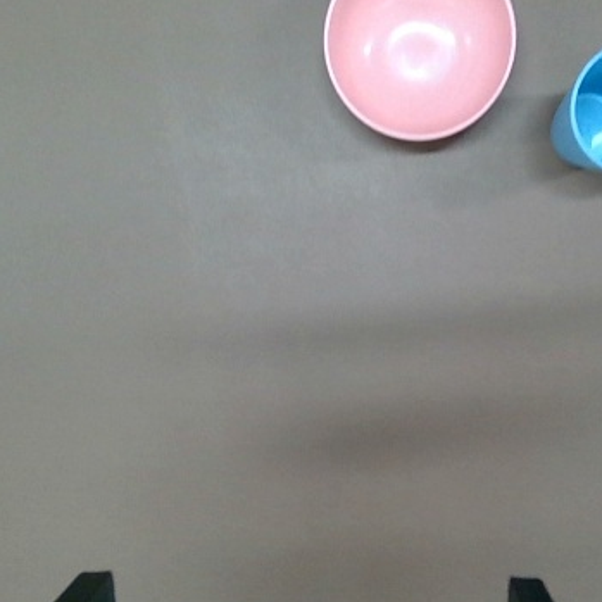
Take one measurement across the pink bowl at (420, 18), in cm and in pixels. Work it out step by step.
Actual size: about 13.3 cm
Edge pixels: (325, 38), (514, 38)
Apparent size = 514 - 325 = 189 px
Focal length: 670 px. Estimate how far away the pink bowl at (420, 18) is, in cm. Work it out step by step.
Distance = focal length * actual size / apparent size = 670 * 13.3 / 189 = 47.1 cm
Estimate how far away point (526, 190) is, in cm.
53.0
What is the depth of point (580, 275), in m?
0.541
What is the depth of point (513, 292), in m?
0.545
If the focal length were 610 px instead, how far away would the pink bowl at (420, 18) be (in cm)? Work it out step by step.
Distance = focal length * actual size / apparent size = 610 * 13.3 / 189 = 42.9 cm
